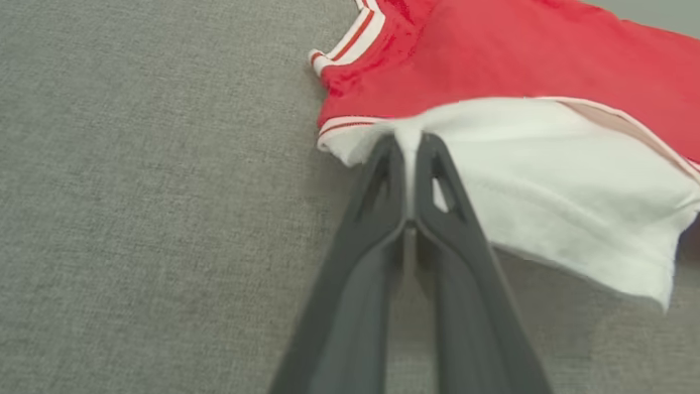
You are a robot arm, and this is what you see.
Q1. depth check: the point at (134, 208) beyond the point at (308, 28)?
A1. no

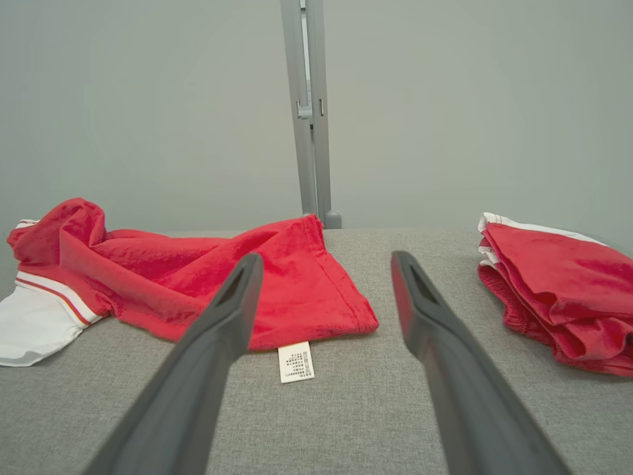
Q2. depth check: the point at (328, 110) beyond the point at (150, 309)?
A2. yes

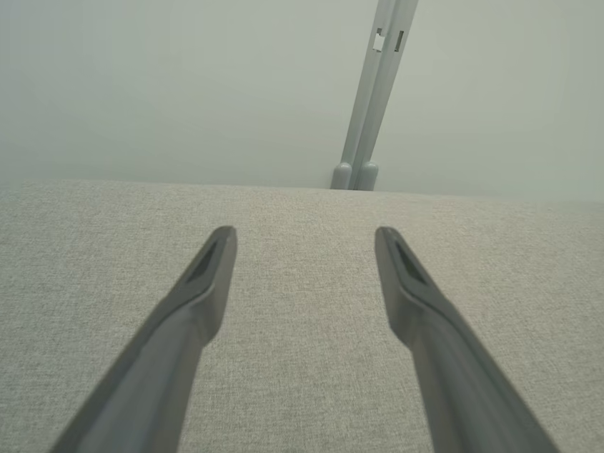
Q3. depth check: the point at (209, 91) beyond the point at (479, 88)?
A3. no

